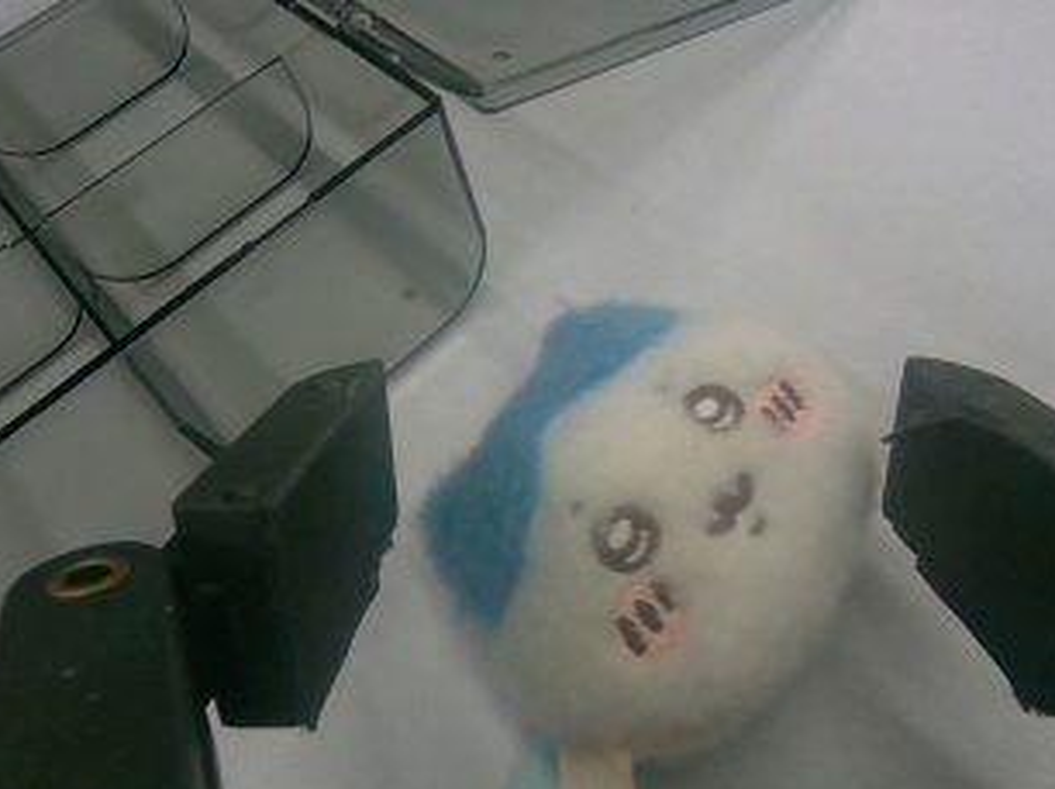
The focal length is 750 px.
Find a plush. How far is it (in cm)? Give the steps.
Pixel: (646, 511)
Edges: (524, 707), (789, 341)
Size in the image = sqrt((789 - 524)^2 + (707 - 341)^2) = 452 px
Physical size: about 6.1 cm
Distance = focal length * physical size / size in the image = 750 * 6.1 / 452 = 10.1 cm
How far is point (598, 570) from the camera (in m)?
0.09
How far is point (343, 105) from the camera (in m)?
0.18
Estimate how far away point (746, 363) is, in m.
0.10
